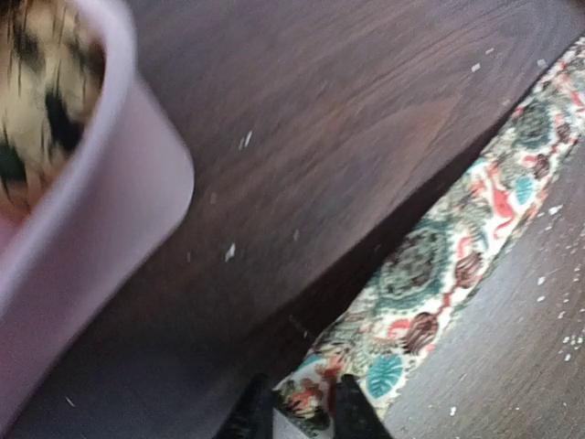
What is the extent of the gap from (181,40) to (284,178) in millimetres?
91

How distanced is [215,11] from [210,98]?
0.182ft

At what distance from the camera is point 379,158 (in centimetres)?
12.8

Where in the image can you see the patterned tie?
[430,275]

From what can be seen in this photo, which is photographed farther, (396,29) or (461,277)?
(396,29)

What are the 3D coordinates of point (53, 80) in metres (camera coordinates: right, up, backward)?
(-0.070, 0.042, -0.061)

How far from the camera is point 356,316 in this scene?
4.48 inches

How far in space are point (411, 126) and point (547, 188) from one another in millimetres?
82

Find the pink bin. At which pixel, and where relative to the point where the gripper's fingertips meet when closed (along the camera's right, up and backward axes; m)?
[110,229], offset (-0.048, 0.053, 0.027)

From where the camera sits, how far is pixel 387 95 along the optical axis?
130mm

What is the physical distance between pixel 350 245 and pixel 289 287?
30 millimetres

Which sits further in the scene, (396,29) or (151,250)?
(396,29)

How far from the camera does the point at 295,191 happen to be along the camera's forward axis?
0.125m

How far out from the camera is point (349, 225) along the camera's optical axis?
12.5 cm

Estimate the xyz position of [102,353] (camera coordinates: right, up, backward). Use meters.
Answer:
(-0.092, -0.058, -0.115)

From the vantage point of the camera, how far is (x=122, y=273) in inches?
4.00

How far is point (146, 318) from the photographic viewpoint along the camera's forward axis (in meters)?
0.118

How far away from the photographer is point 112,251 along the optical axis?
7.8cm
